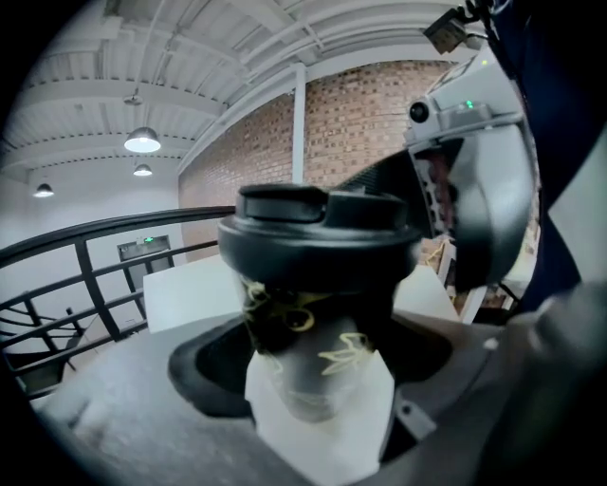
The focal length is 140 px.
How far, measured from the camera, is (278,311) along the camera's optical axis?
77 millimetres

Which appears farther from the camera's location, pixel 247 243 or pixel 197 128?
pixel 197 128

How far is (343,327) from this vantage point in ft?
0.256

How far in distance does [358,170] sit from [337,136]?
13.97 inches

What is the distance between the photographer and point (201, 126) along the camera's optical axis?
210.9 cm

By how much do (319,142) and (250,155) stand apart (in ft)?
3.130

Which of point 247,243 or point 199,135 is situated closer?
point 247,243

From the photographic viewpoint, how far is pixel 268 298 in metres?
0.076

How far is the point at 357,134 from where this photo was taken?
36.84 inches

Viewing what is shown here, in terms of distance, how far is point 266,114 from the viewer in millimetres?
1327

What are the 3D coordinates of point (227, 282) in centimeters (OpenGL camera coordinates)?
(-20.9, -10.8, -34.4)

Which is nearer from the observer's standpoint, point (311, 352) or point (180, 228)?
point (311, 352)

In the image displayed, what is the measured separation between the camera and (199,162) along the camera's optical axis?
2418 mm

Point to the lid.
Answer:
(318, 237)

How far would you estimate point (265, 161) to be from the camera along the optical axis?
4.843ft

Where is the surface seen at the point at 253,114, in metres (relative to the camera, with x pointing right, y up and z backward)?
(-0.676, 1.640, -1.422)

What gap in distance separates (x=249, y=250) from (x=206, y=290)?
0.332m

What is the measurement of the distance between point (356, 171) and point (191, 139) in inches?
157.88
